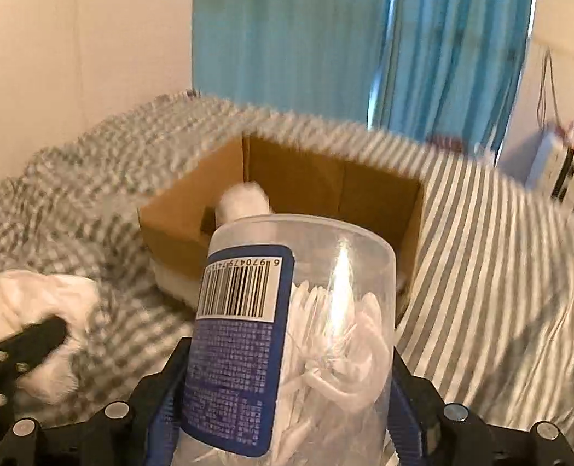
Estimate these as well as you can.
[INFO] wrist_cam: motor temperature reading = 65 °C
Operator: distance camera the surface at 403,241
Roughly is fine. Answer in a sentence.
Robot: The distance between the camera and the surface at 403,241 comes out to 353 mm.
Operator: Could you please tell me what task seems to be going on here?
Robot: Picking up or moving a packaged item
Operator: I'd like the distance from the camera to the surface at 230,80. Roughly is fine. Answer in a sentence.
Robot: The surface at 230,80 has a depth from the camera of 1033 mm.
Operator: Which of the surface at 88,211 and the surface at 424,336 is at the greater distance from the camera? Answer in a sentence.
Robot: Depth comparison of the surface at 88,211 and the surface at 424,336: the farther is the surface at 88,211.
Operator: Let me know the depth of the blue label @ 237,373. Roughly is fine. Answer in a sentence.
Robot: The camera is separated from the blue label @ 237,373 by 79 mm.
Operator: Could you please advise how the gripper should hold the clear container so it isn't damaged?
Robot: Grip its sides gently but firmly
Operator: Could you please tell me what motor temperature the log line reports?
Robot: 65 °C
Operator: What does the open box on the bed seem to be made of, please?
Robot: It seems to be made of brown cardboard.
